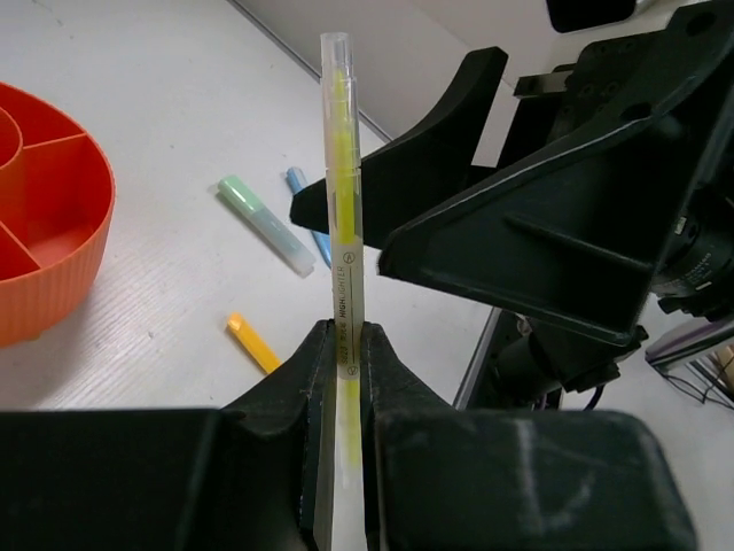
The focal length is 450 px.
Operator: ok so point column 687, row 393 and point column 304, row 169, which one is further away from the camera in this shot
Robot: Point column 687, row 393.
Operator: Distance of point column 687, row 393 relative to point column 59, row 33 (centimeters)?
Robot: Approx. 95.9 centimeters.
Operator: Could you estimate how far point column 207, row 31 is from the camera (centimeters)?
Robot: Approx. 57.3 centimeters.
